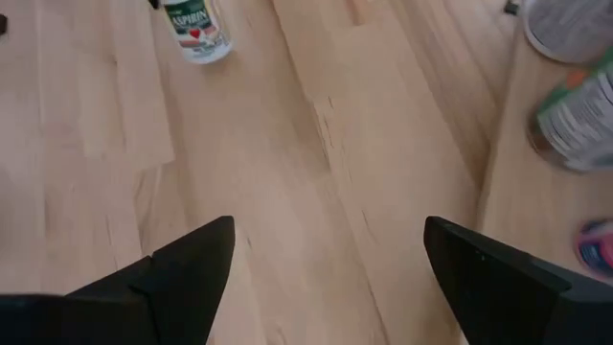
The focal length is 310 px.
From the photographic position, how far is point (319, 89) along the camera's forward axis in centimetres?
30.0

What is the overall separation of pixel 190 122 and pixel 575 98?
29.8cm

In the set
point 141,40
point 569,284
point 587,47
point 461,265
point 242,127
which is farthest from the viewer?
point 141,40

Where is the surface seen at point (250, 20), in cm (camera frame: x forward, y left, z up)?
(33.3, 5.9, 16.6)

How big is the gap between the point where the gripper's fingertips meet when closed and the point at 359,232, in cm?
15.6

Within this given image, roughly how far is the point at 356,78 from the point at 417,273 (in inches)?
7.24

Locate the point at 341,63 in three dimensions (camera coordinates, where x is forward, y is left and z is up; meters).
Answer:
(0.305, -0.036, 0.109)

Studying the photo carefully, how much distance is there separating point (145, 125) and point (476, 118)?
317 mm

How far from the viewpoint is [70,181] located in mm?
305

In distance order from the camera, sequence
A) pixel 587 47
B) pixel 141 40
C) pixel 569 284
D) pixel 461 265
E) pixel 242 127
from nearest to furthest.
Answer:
pixel 569 284 → pixel 461 265 → pixel 587 47 → pixel 242 127 → pixel 141 40

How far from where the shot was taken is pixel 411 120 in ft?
0.92

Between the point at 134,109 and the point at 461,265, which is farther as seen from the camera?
the point at 134,109

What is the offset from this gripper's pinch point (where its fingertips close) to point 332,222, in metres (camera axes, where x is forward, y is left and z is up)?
(0.154, -0.013, -0.022)

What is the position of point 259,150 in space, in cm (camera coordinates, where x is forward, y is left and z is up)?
(29.0, 4.3, 2.2)

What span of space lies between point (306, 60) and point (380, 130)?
10.4 cm

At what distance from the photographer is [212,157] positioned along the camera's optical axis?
294 mm

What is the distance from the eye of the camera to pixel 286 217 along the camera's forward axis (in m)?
0.27

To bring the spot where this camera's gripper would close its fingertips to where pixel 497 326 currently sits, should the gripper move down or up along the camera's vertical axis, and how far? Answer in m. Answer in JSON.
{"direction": "down", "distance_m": 0.017}

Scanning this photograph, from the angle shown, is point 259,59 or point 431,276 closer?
point 431,276

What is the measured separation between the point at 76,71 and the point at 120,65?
53 mm

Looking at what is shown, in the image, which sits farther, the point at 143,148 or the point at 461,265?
the point at 143,148

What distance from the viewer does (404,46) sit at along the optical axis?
0.30m

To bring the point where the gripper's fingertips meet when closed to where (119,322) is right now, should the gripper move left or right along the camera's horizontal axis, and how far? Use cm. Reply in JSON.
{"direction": "left", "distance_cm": 4.1}

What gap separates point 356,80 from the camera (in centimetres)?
29.8

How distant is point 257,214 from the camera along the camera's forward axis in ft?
0.90

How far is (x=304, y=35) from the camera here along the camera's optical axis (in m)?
0.32

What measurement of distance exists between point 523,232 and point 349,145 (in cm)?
14.5
